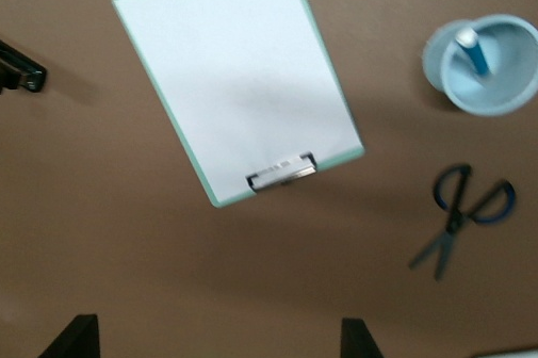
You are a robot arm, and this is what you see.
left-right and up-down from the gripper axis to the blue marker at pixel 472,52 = 9 inches to the right and 6 inches up
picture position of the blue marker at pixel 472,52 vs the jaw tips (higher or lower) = higher
